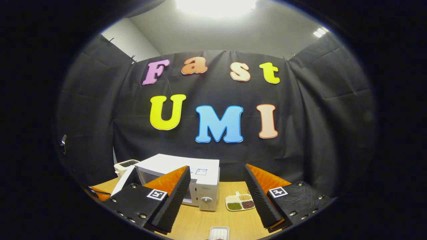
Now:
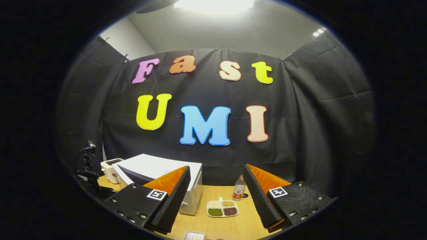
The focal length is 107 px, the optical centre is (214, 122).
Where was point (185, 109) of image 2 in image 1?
[200, 109]
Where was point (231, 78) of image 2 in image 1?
[241, 79]
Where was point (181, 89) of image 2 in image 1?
[194, 89]
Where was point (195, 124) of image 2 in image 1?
[210, 123]
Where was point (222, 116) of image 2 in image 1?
[235, 115]
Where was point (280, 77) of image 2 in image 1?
[286, 77]
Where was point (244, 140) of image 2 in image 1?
[255, 137]
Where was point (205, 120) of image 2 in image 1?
[220, 119]
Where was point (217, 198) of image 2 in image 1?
[234, 193]
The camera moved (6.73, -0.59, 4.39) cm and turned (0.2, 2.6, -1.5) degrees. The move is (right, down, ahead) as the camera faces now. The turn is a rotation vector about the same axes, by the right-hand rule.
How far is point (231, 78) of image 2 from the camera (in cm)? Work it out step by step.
In image 1: (241, 79)
Lens distortion: too large to triangulate
Estimated depth ≈ 76.4 cm
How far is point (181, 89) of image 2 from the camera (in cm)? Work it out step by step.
In image 1: (194, 89)
Lens distortion: too large to triangulate
Estimated depth ≈ 74.2 cm
